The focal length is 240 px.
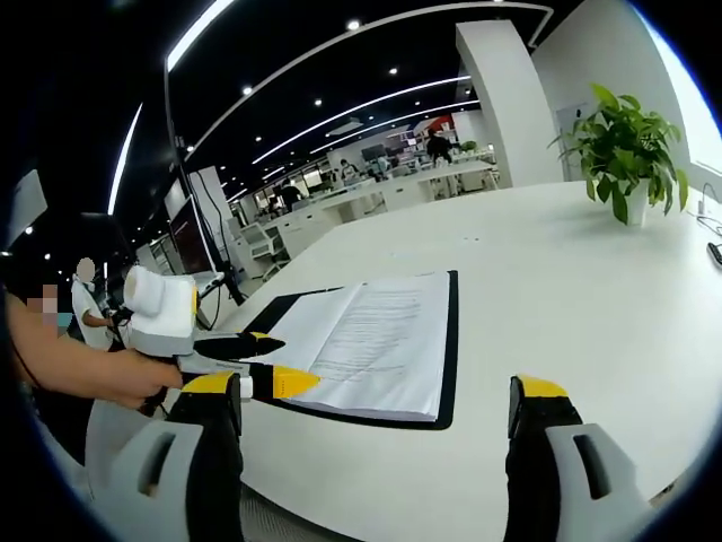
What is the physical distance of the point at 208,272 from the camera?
583 mm

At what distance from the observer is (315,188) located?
5.50m

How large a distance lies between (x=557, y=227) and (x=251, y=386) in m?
0.68

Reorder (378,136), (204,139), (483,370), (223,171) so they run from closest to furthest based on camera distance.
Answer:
1. (483,370)
2. (204,139)
3. (223,171)
4. (378,136)

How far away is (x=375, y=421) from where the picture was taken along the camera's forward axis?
22.5cm

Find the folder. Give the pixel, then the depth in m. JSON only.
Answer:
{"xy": [372, 340], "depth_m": 0.336}

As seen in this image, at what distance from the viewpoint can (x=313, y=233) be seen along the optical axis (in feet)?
9.22

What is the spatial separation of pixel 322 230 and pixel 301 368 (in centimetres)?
260.8

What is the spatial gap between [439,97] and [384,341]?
279.32 inches

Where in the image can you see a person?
(85, 298)

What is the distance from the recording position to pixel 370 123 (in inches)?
214.82

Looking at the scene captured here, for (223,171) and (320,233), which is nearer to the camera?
(320,233)

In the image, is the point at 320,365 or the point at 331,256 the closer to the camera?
the point at 320,365

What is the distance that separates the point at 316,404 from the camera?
25.7 cm

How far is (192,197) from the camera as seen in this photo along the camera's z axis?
0.49 m

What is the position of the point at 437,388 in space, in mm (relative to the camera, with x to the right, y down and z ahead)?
(70, 118, 224)

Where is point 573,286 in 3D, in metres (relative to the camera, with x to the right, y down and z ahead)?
(0.323, 0.016, 0.277)

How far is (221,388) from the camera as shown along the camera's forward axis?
0.11m

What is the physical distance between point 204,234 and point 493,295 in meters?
0.70
